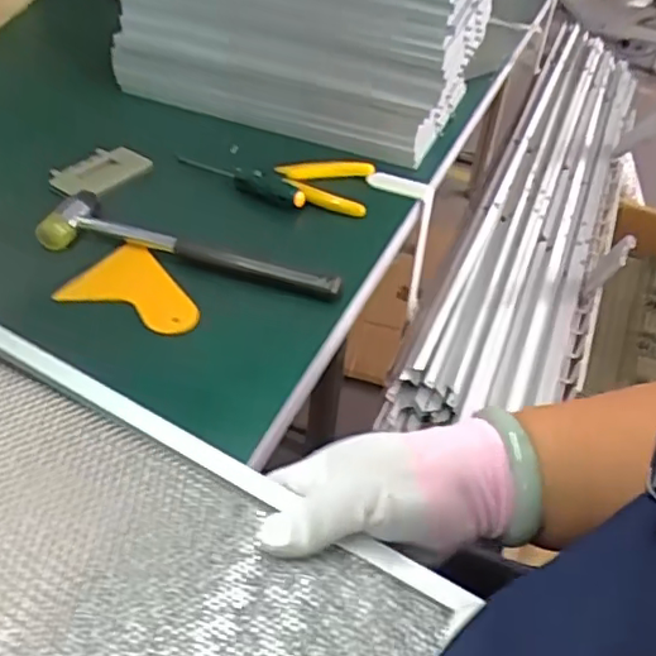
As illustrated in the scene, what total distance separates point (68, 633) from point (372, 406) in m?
1.105

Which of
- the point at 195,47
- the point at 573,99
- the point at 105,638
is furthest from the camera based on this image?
the point at 573,99

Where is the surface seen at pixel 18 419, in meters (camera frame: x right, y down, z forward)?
(-0.171, 0.050, 0.391)

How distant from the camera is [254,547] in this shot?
13.38 inches

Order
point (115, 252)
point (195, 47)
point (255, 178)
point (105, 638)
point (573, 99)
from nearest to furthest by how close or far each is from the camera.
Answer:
point (105, 638) < point (115, 252) < point (255, 178) < point (195, 47) < point (573, 99)

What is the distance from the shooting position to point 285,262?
0.661m

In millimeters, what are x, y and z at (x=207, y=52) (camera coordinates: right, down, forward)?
(-120, -275, 701)

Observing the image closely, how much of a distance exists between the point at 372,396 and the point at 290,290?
2.988 feet

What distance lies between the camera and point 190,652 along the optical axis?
0.315 meters

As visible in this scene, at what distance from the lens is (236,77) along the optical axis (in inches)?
27.59

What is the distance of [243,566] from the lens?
0.337 m

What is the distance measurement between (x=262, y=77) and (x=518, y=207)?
39.8cm

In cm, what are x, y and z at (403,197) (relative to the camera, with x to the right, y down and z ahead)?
(7.0, -12.1, 65.1)

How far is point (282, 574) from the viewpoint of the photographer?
1.090 ft

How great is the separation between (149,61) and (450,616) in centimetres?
62.3

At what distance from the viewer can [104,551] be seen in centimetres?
35.1

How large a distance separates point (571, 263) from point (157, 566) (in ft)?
2.248

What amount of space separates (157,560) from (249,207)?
35.3cm

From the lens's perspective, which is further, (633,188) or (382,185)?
(633,188)

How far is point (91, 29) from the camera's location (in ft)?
2.372

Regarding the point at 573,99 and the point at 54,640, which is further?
the point at 573,99

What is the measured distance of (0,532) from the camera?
1.166ft
